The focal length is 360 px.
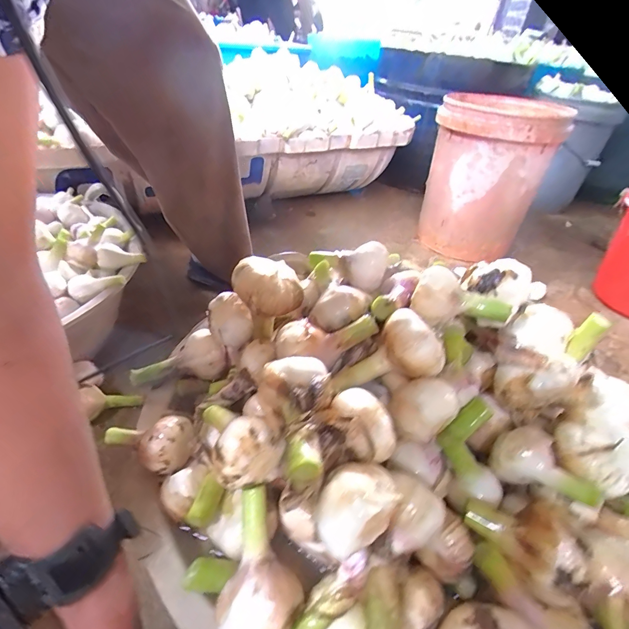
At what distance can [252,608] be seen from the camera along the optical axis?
0.23m

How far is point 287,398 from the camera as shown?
0.790ft

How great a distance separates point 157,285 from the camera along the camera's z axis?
0.90 metres

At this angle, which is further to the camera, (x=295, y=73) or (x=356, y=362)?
(x=295, y=73)

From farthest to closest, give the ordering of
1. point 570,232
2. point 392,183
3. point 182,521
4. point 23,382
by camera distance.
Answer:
point 392,183, point 570,232, point 182,521, point 23,382

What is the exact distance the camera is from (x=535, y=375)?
0.882 feet

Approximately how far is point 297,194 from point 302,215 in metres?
0.09

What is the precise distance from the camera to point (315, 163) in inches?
41.23

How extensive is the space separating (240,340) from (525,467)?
0.28m

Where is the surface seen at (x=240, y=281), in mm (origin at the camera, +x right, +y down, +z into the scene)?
(-67, -30, 323)

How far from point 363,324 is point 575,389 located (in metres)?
0.19

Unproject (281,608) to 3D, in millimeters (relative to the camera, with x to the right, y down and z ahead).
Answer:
(-21, 186, 226)

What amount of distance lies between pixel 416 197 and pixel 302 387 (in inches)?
50.52

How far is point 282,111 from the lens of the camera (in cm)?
105.9

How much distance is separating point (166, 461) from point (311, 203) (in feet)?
3.38

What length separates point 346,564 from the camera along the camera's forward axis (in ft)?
0.80

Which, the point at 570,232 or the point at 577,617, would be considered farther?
the point at 570,232

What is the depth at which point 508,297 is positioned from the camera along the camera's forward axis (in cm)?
29.0

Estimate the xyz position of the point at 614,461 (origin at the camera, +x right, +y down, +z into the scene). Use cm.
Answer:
(21.2, 10.4, 25.2)

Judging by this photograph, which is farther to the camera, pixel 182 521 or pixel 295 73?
pixel 295 73

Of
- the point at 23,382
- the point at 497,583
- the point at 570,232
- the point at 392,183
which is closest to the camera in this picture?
the point at 23,382

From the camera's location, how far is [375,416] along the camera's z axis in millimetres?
235

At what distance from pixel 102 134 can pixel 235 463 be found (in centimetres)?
48.0
